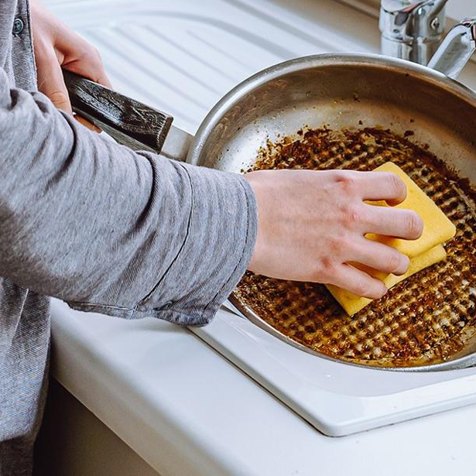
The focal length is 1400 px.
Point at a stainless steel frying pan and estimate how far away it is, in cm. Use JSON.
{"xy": [376, 106], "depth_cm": 104.3}
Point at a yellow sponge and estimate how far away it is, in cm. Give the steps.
Pixel: (409, 248)
Edges: (352, 314), (432, 201)
Apparent span = sqrt((432 - 352)**2 + (314 - 201)**2) = 138 px
Real span ~ 9.3 cm
Depth = focal length * real span / apparent span = 1400 * 9.3 / 138 = 94.3 cm
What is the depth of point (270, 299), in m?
0.929
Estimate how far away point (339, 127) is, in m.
1.046
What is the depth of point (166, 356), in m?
0.846
